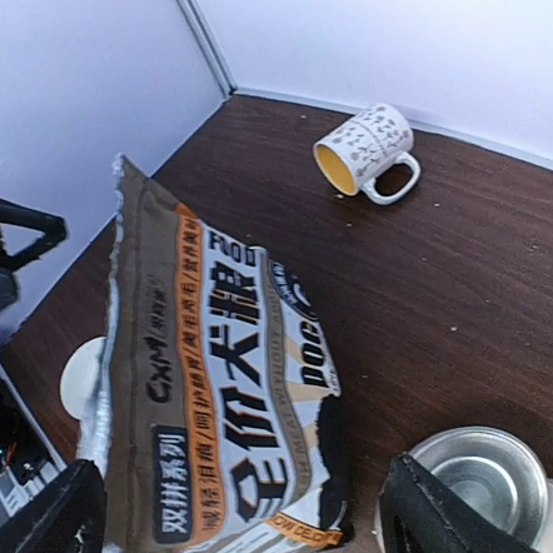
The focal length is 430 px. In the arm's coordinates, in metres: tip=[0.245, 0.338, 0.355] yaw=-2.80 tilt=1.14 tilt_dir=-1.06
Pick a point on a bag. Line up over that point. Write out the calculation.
Bag: pixel (227, 468)
Spot straight below the gripper: (369, 525)
Error right in the picture: about -0.050 m
Error up in the picture: about 0.029 m
Picture right, in the arm's axes = (cos(yaw), sin(yaw)) = (cos(-2.80), sin(-2.80)) = (-0.942, -0.335)
Picture up, in the arm's axes = (-sin(yaw), cos(yaw)) = (0.335, -0.942)
Move = error right * picture right + error up * picture up = -0.050 * (-0.942, -0.335) + 0.029 * (0.335, -0.942) = (0.057, -0.011) m
Goal = tip + move = (0.245, 0.338) + (0.057, -0.011) = (0.302, 0.327) m
Distance to move = sqrt(0.057^2 + (-0.011)^2) = 0.058 m
Lined up before the move (within 0.02 m)? 0.058 >= 0.02, so no
